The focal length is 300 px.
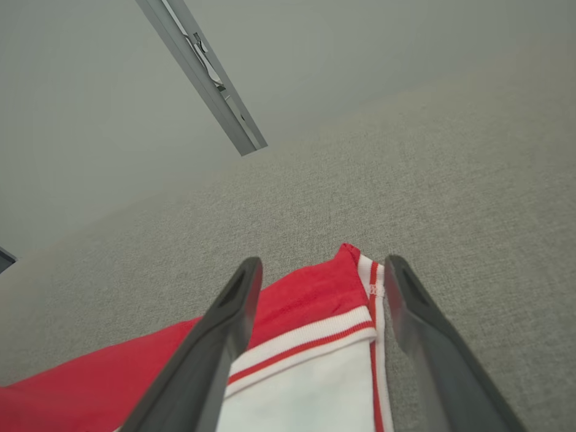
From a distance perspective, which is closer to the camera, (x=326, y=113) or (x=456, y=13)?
(x=456, y=13)

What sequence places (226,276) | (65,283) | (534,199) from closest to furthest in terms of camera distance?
(534,199), (226,276), (65,283)

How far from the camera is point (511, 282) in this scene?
5.06 inches

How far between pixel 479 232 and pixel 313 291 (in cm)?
9.6

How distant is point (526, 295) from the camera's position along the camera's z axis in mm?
122

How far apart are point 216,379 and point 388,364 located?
0.301 feet

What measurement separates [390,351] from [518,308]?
0.06 metres

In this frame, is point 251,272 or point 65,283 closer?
point 251,272

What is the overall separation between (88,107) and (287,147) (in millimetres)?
579

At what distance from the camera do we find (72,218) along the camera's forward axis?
3.138 ft

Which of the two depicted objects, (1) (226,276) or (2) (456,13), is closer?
(1) (226,276)

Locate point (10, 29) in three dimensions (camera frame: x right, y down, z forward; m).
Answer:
(-0.532, -0.359, 0.630)

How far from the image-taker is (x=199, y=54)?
631mm

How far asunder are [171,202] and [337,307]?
0.31 m

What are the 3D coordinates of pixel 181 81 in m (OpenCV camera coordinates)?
(-0.215, -0.272, 0.658)

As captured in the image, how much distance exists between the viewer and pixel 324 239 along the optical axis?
7.99 inches

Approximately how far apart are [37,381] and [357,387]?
0.818 feet

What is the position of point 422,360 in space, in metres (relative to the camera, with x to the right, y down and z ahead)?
(0.033, 0.036, 0.069)

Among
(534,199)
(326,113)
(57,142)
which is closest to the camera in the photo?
(534,199)

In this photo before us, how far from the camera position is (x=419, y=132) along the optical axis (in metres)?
0.26

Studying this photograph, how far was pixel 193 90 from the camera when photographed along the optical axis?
0.67m

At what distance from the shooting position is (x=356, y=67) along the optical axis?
0.60 meters

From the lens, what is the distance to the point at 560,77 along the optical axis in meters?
0.23
